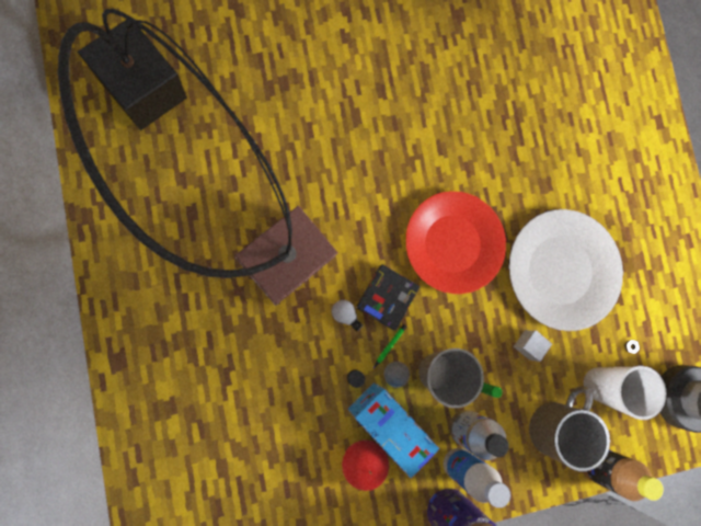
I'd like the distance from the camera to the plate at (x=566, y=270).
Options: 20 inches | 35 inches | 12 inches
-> 35 inches
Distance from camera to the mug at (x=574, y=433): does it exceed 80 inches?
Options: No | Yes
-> No
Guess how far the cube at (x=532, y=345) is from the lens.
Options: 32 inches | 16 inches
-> 32 inches
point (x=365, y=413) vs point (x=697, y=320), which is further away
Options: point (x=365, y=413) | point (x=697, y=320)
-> point (x=697, y=320)
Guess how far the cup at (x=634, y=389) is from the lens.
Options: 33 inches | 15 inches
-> 33 inches
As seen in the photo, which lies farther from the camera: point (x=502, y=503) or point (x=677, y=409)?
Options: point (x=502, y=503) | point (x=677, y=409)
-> point (x=677, y=409)
